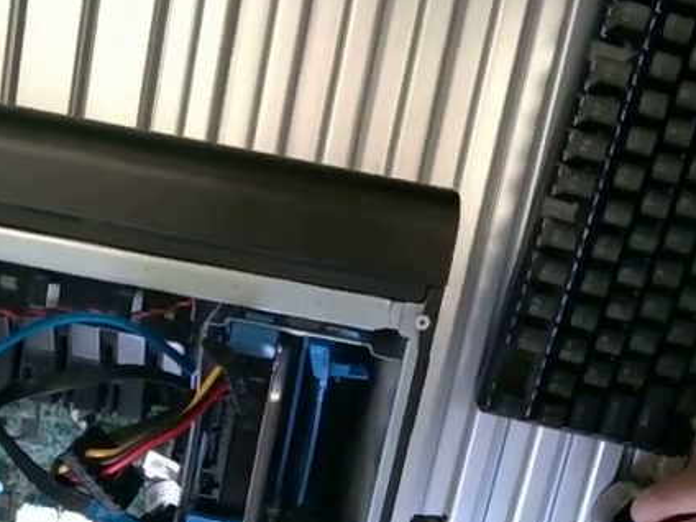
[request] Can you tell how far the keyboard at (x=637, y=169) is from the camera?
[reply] ~34.5 centimetres
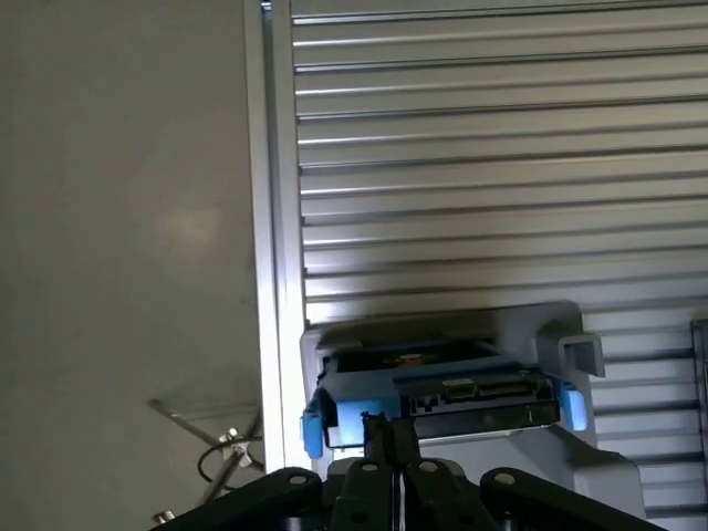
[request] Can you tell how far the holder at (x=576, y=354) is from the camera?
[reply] ~31.6 centimetres
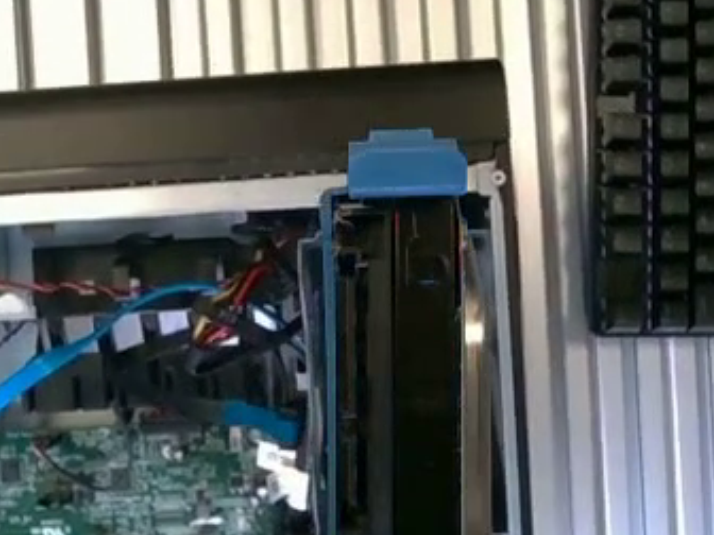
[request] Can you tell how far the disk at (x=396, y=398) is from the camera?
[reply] ~13.1 centimetres
